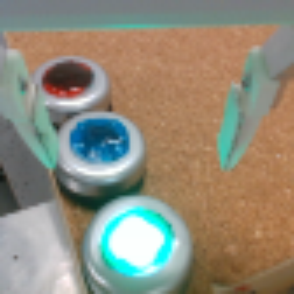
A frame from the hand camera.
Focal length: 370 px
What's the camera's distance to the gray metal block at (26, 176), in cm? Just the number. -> 152.5
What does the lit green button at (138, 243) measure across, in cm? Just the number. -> 3.8
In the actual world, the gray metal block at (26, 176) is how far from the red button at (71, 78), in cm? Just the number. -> 131.0
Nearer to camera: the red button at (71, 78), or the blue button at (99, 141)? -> blue button
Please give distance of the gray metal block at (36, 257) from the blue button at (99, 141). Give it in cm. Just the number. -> 53.0
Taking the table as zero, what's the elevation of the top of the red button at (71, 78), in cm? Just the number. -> 4.2
